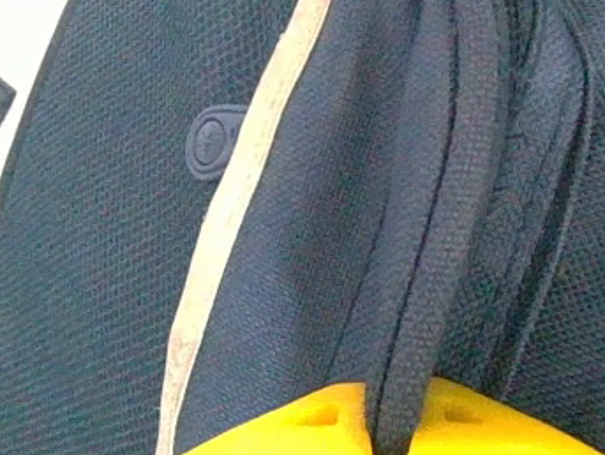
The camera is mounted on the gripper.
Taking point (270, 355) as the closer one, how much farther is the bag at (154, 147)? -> Approximately 22 millimeters
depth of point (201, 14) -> Approximately 130 millimeters
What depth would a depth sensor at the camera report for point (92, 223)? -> Approximately 146 millimeters
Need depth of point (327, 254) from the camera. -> Approximately 113 millimeters
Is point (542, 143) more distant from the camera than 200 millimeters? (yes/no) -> No
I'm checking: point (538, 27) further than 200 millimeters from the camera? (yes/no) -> No
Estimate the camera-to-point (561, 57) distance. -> Approximately 97 millimeters
